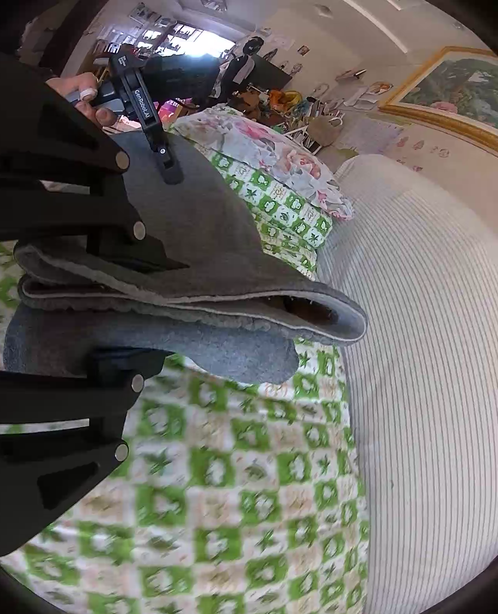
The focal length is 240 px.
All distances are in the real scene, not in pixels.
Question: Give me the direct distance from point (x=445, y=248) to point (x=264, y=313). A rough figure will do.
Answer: ~44 cm

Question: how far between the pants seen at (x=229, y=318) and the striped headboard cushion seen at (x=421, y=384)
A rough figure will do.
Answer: ~36 cm

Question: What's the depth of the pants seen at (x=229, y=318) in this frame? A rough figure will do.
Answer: ~9 cm

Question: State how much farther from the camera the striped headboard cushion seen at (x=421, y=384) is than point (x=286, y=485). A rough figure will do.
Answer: ~10 cm

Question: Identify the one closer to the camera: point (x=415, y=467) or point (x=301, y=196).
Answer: point (x=415, y=467)

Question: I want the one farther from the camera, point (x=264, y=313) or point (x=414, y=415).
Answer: point (x=414, y=415)

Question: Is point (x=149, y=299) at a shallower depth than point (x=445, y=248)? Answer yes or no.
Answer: yes

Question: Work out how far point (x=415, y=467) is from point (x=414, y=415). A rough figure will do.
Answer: ~9 cm

